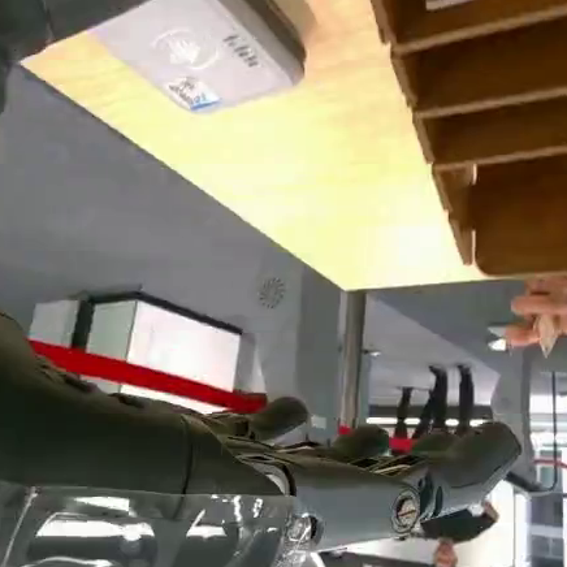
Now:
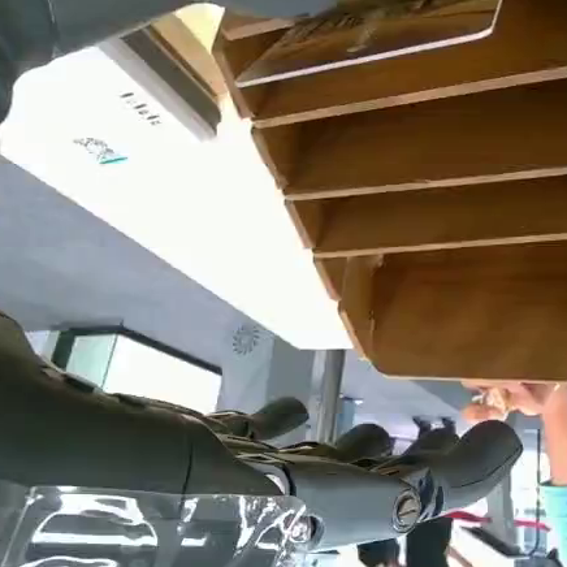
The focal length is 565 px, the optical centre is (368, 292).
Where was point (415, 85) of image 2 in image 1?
[548, 2]
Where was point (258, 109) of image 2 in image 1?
[398, 35]
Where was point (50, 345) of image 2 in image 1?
[69, 316]
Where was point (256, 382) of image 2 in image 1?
[284, 340]
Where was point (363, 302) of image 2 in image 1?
[465, 214]
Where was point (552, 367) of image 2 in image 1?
out of view
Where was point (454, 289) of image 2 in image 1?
[547, 197]
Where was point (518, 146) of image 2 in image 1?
out of view
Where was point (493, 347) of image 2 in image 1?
out of view
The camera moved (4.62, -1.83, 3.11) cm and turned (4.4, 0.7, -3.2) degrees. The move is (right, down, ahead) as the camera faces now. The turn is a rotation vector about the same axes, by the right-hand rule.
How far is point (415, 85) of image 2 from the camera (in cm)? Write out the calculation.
In image 1: (548, 2)
Lens distortion: small
Corrected for the turn = (548, 2) rotated by (-4.4, -0.7, 3.2) degrees = (548, 66)
Shift in x = 548 − 415 = 133 px
Pixels from centre = 548 − 368 = 180 px
Depth = (focal length × move right − pixels from centre × move ahead) ÷ shift = (565 × 4.62 − 180 × 3.11) ÷ 133 = (2610.3 − 559.8) ÷ 133 = 2050.5 ÷ 133 = 15.4 cm
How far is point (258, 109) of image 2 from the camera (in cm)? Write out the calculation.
In image 1: (398, 35)
Lens distortion: small
Corrected for the turn = (398, 35) rotated by (-4.4, -0.7, 3.2) degrees = (403, 88)
Shift in x = 403 − 258 = 145 px
Pixels from centre = 403 − 368 = 35 px
Depth = (focal length × move right − pixels from centre × move ahead) ÷ shift = (565 × 4.62 − 35 × 3.11) ÷ 145 = (2610.3 − 108.85) ÷ 145 = 2501.45 ÷ 145 = 17.3 cm
